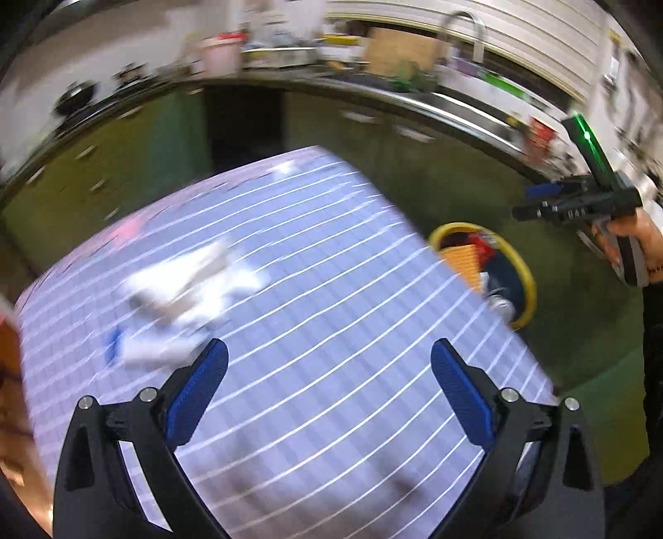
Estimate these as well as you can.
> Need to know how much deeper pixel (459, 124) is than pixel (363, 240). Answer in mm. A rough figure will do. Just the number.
195
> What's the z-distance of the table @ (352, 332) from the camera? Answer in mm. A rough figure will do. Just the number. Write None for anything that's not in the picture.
237
